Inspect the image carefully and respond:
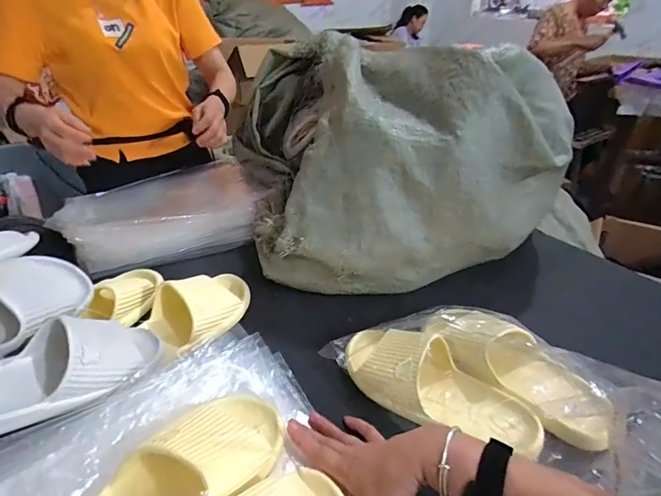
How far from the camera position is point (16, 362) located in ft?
1.54

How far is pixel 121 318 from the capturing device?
1.978 feet

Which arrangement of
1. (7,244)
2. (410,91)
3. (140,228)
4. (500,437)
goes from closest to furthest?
(500,437) → (7,244) → (410,91) → (140,228)

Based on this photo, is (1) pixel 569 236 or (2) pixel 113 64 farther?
(1) pixel 569 236

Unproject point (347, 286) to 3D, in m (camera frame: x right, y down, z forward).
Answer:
(0.027, 0.061, 0.669)

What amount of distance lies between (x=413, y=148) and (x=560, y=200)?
30.03 inches

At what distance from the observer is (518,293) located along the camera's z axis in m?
0.70

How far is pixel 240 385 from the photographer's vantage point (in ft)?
1.61

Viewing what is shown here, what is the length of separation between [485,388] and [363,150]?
0.37 m

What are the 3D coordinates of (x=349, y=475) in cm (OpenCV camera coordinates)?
(1.9, 22.4, 40.9)

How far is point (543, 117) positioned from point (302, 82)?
51.4 centimetres

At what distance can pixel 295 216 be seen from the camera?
64.8 cm

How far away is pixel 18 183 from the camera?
1308 mm

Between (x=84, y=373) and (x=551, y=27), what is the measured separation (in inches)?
112.13

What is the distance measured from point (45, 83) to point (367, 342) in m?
0.84

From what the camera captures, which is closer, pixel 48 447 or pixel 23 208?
pixel 48 447

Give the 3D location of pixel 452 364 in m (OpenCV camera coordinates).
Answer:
(0.157, 0.150, 0.535)

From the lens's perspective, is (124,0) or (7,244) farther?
(124,0)

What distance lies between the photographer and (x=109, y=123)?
3.008 feet

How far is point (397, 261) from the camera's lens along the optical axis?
649 millimetres

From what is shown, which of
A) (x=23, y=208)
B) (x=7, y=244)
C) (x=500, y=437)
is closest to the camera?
(x=500, y=437)

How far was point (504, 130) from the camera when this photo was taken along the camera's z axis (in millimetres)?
626

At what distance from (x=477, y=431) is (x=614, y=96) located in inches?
92.57
